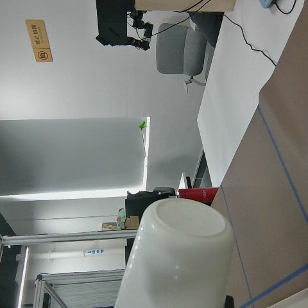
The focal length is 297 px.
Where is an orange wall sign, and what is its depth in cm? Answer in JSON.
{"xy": [42, 42], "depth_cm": 259.5}
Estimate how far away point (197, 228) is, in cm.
16.2
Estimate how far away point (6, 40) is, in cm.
255.1
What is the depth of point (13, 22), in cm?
244.2
